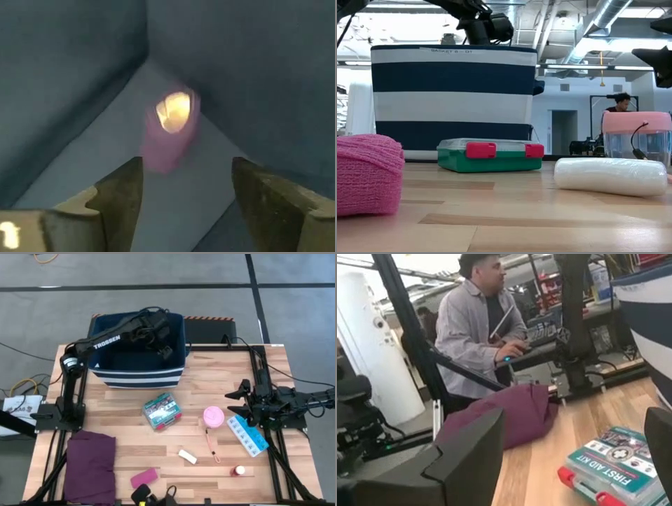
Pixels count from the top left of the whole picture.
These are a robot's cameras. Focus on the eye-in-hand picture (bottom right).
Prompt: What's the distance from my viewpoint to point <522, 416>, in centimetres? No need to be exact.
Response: Looking through the camera, point <522, 416> is about 64 cm away.

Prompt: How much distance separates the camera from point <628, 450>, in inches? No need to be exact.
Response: In this image, the depth of point <628, 450> is roughly 15 in.

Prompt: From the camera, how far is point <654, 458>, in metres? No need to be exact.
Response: The estimated depth of point <654, 458> from the camera is 0.09 m.

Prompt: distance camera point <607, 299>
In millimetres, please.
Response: From where the picture was taken, point <607, 299> is about 1506 mm away.

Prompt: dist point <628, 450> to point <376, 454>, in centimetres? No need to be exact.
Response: Between point <628, 450> and point <376, 454>, the distance is 76 cm.

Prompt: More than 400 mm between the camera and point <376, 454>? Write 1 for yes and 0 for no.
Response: 1

